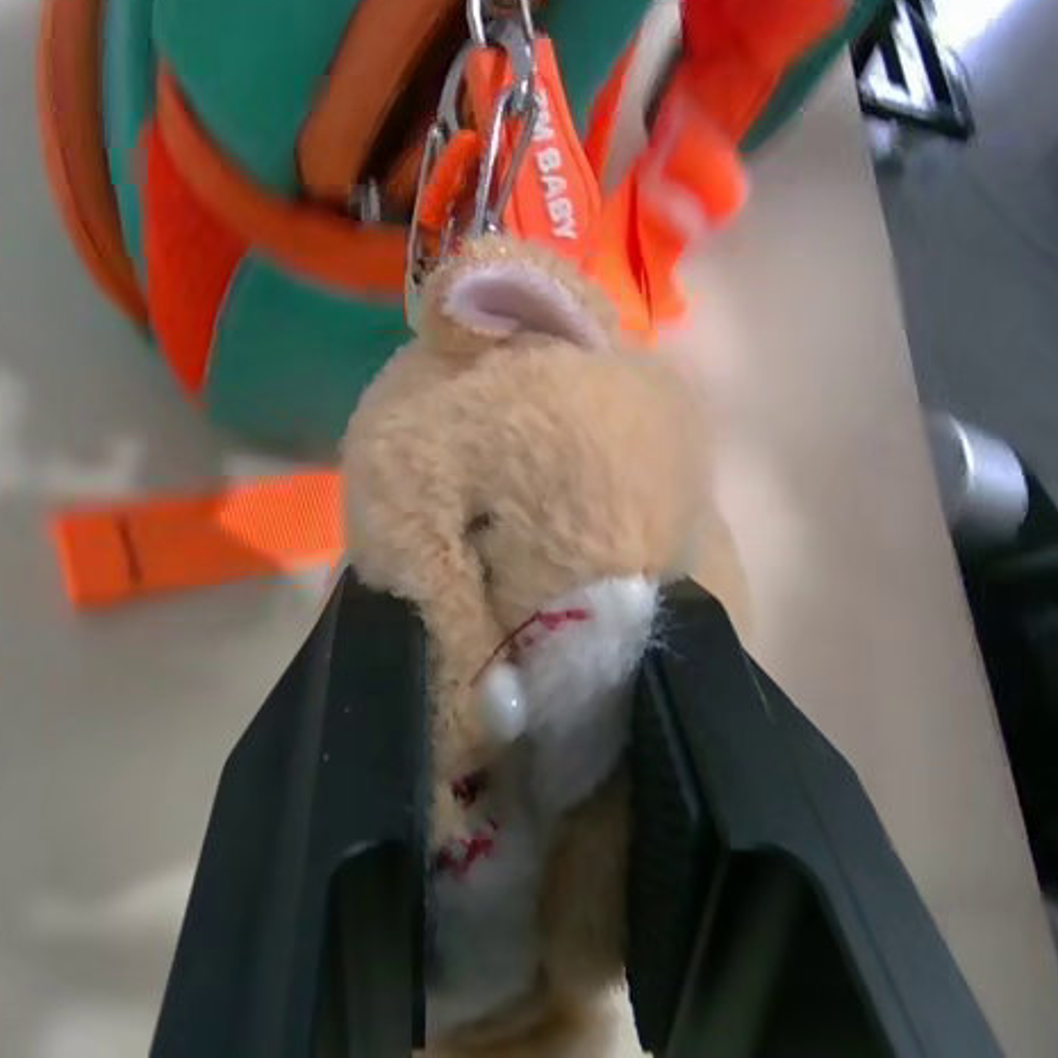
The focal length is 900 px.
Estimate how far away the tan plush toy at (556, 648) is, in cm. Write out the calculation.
True size ≈ 6.5 cm
Endpoints: (488, 239), (612, 980)
Size in pixels = sqrt((612 - 488)^2 + (980 - 239)^2) = 751 px
Depth = focal length * true size / size in pixels = 900 * 6.5 / 751 = 7.8 cm
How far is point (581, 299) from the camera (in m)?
0.083
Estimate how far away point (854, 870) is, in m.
0.061
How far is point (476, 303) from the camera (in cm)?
8.1
